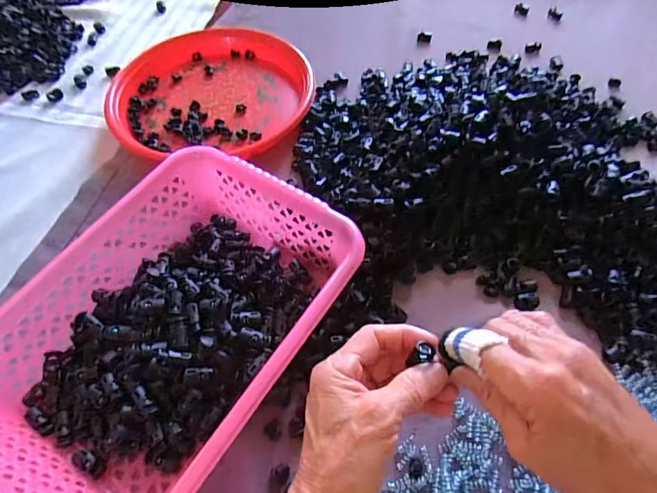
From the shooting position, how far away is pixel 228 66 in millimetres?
596

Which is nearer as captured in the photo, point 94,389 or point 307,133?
point 94,389

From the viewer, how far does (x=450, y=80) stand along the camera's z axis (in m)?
0.52

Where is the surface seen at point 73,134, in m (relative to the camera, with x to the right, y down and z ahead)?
(-0.328, -0.144, 0.544)

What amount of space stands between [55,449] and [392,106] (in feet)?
1.57

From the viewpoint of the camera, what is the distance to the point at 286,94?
0.56 metres

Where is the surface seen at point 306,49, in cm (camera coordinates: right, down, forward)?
(-3.2, -28.7, 61.7)

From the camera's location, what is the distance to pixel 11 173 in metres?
0.51

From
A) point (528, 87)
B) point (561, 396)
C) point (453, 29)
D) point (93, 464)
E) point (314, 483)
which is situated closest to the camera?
point (561, 396)

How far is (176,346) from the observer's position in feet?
1.14

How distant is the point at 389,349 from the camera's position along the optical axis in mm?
267

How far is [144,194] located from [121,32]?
1.367 feet

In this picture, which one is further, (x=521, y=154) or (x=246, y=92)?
(x=246, y=92)

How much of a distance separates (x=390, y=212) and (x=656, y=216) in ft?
0.82

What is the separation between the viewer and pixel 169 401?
33.8 cm

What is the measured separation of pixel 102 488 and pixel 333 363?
0.23 metres

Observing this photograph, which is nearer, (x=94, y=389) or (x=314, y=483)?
(x=314, y=483)

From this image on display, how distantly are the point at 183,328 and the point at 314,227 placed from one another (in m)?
0.14

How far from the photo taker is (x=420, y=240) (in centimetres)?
41.4

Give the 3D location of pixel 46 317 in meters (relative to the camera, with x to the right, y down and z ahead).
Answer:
(-0.243, 0.061, 0.365)

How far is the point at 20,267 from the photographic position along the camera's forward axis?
0.44 m

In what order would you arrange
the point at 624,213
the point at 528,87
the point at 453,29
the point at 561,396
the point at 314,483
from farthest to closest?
1. the point at 453,29
2. the point at 528,87
3. the point at 624,213
4. the point at 314,483
5. the point at 561,396

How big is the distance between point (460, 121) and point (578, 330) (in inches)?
8.92
